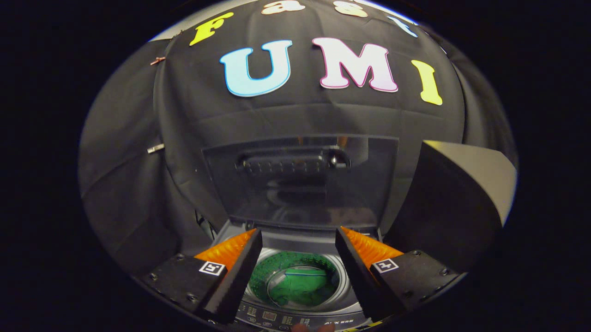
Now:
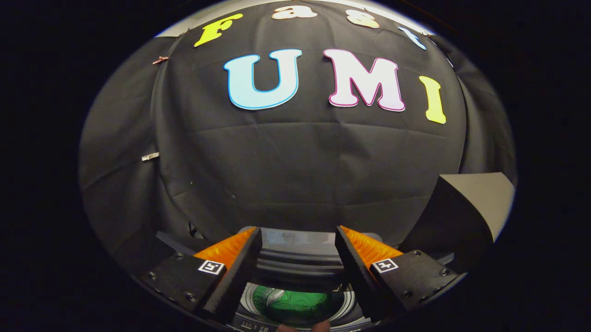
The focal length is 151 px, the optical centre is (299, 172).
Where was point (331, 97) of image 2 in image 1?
[322, 80]
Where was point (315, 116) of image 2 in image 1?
[308, 98]
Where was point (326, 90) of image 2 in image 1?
[317, 74]
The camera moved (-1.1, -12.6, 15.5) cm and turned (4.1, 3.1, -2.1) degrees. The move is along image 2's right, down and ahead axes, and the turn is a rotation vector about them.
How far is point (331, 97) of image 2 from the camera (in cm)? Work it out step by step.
In image 1: (322, 80)
Lens distortion: too large to triangulate
Depth by eye ≈ 36.6 cm
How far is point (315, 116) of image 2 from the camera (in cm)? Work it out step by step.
In image 1: (308, 98)
Lens distortion: too large to triangulate
Depth by eye ≈ 39.0 cm
